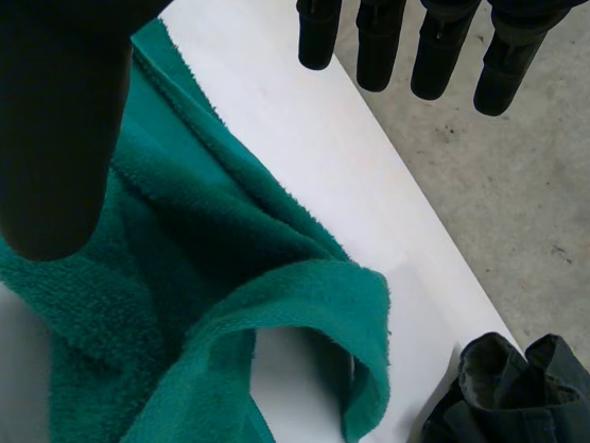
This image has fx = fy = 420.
Question: Report the depth value at the spot at pixel 549,239. Report lengths in cm.
Answer: Approximately 56 centimetres.

Question: Depth comparison between the spot at pixel 76,273 and the spot at pixel 429,415: which is farther?
Answer: The spot at pixel 429,415.

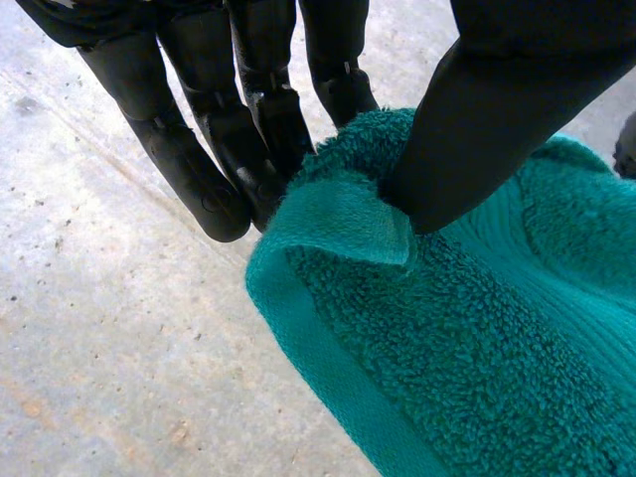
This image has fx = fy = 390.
Question: Report the depth value at the spot at pixel 65,218. Report lengths in cm.
Answer: Approximately 65 centimetres.

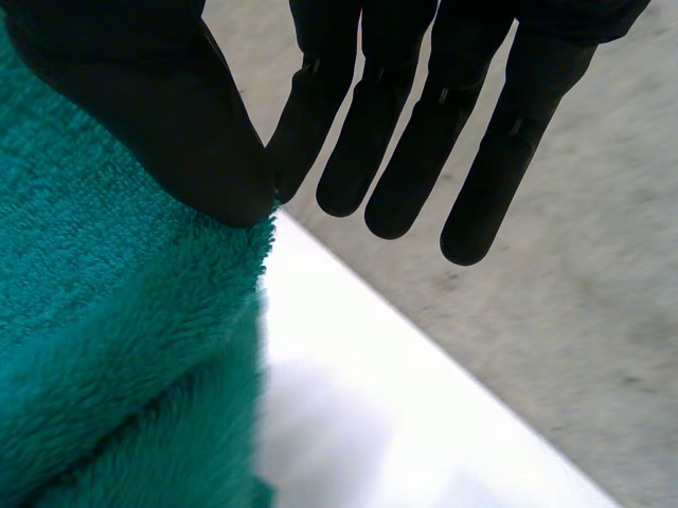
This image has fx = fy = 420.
Question: Report the depth value at the spot at pixel 629,356. Report lengths in cm.
Answer: Approximately 45 centimetres.

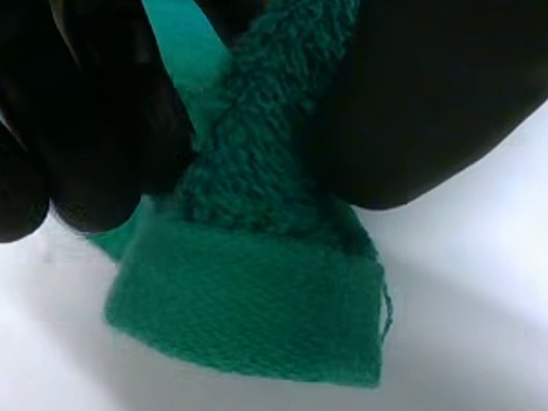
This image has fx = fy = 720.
Question: Report the depth value at the spot at pixel 59,123. Report lengths in cm.
Answer: Approximately 12 centimetres.

